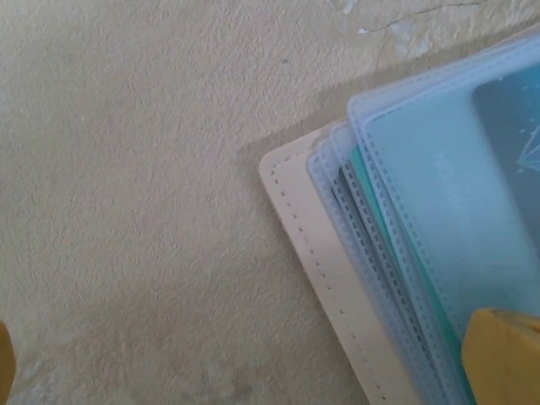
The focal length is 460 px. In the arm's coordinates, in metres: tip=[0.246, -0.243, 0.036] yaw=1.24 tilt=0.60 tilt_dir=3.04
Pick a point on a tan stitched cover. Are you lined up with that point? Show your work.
Tan stitched cover: at (329, 282)
Going straight down, the gripper lands at: (246, 314)
Gap right in the picture ≈ 0.020 m
Gap up in the picture ≈ 0.009 m
Picture right, in the arm's axes = (cos(yaw), sin(yaw)) = (cos(1.24), sin(1.24)) = (0.325, 0.946)
Picture up, in the arm's axes = (-sin(yaw), cos(yaw)) = (-0.946, 0.325)
Move = gap right × picture right + gap up × picture up = 0.020 × (0.325, 0.946) + 0.009 × (-0.946, 0.325) = (-0.002, 0.022) m
New position = tip + move = (0.246, -0.243) + (-0.002, 0.022) = (0.244, -0.221) m
Length of the move = √((-0.002)² + 0.022²) = 0.022 m
Lined up (within 0.02 m)? 0.022 ≥ 0.02, so no
